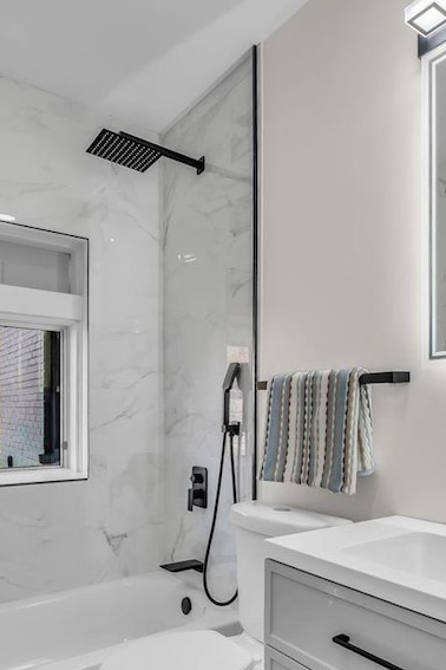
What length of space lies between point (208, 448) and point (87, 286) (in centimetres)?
98

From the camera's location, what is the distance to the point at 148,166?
9.04ft

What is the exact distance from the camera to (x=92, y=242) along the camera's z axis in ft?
9.38

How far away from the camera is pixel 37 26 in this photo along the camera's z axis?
2.42m

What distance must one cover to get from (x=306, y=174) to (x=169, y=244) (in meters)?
1.07

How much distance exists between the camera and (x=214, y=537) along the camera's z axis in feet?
7.85

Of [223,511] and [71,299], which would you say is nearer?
[223,511]

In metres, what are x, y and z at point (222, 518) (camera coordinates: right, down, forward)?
(0.00, 0.80, 2.37)

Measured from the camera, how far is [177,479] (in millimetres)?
2755

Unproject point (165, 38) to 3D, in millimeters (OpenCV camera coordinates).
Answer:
(-217, -1149, 2453)

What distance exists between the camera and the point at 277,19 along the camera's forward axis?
90.1 inches

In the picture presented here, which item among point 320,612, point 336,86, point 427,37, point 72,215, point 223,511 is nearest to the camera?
point 320,612

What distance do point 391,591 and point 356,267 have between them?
1.12m

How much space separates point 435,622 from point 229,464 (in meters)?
1.55

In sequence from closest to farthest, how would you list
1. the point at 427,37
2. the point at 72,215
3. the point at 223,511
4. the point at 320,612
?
the point at 320,612 → the point at 427,37 → the point at 223,511 → the point at 72,215

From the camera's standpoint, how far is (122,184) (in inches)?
117

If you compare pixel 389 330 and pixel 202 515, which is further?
pixel 202 515

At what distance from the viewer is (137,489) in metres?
2.81

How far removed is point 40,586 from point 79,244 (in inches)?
63.6

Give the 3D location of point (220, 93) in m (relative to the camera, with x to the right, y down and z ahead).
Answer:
(0.00, -1.04, 2.69)

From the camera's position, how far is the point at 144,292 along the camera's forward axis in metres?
2.98

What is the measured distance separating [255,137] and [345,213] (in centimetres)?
68

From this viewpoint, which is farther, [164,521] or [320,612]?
[164,521]
